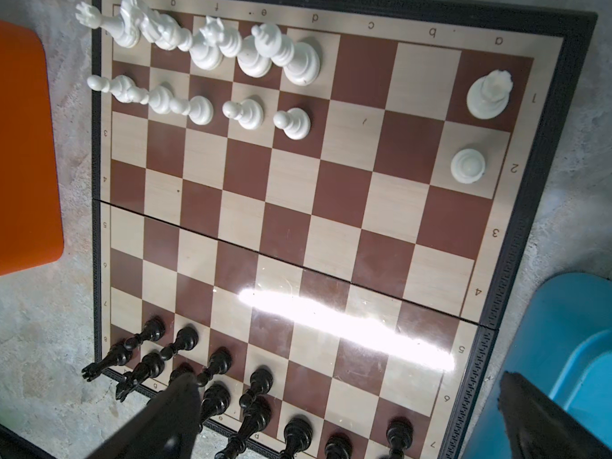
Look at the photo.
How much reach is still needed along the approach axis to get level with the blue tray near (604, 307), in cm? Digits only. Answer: 3.4
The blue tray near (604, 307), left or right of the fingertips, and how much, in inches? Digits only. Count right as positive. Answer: +4.2
